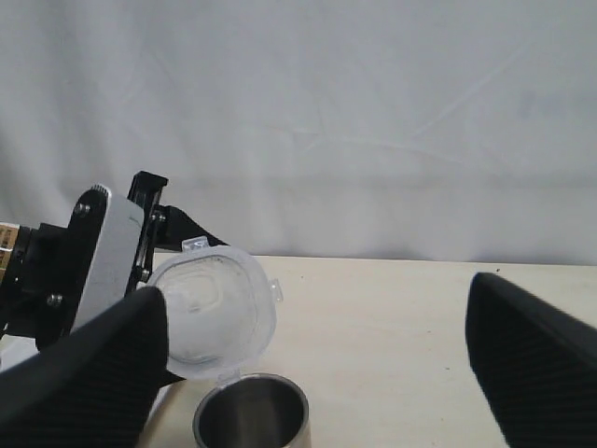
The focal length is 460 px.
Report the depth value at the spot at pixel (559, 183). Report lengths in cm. 57.8 centimeters
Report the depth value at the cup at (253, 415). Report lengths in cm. 32.1 centimeters
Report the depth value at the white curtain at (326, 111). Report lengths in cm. 59.7 centimeters
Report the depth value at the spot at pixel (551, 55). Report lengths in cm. 52.8 centimeters
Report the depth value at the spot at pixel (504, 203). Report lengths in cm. 60.0 centimeters
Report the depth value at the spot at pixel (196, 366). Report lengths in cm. 23.7 centimeters
